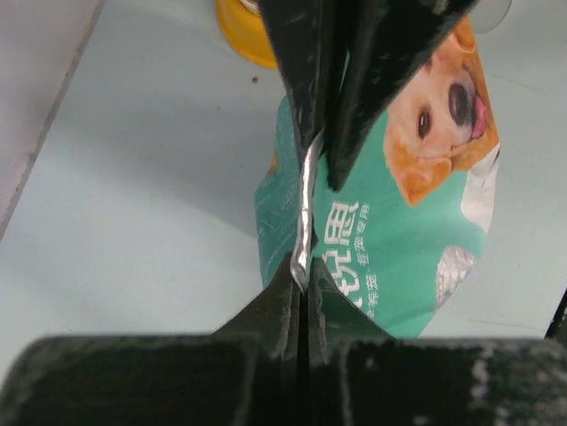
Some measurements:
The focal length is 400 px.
I want to know how far point (x=453, y=378) is from the camera. (in cm) Reply in plain English. Answer: Point (x=453, y=378) appears at a camera distance of 3.1 cm.
Depth estimate for point (x=562, y=417), please. (in cm) Reply in plain English. Answer: The distance from the camera to point (x=562, y=417) comes out to 2.9 cm.
How far is point (x=481, y=105) from me, looking through this camera? (in cm) Reply in plain English. Answer: The distance between the lens and point (x=481, y=105) is 22.4 cm.
Tell me how much more distant point (x=40, y=276) is than point (x=301, y=133). (in cm) Reply in plain English. Answer: Point (x=40, y=276) sits deeper in the scene than point (x=301, y=133), by 48.1 cm.
What depth would a depth sensor at the camera report for point (x=62, y=412)? (in cm) Reply in plain English. Answer: Measured from the camera, point (x=62, y=412) is 3.2 cm away.
